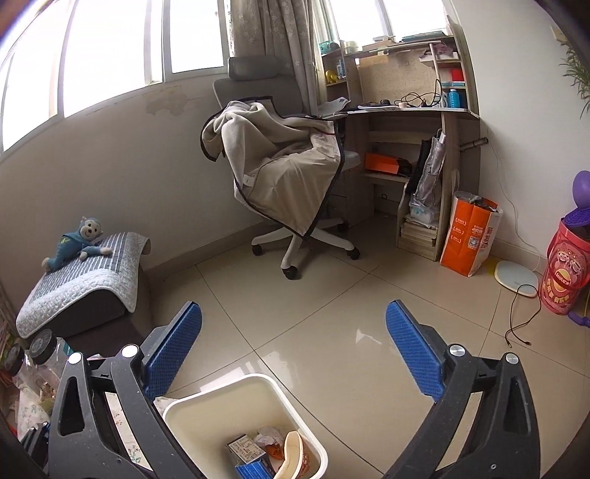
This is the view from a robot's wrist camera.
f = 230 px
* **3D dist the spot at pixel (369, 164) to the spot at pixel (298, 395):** 126.0 centimeters
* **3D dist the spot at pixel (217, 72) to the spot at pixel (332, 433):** 161.7 centimeters
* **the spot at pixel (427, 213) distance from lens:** 92.0 centimeters
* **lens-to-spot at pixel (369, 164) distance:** 129.1 centimeters
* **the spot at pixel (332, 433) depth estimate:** 41.1 centimeters
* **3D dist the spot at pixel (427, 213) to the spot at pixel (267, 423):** 101.4 centimeters
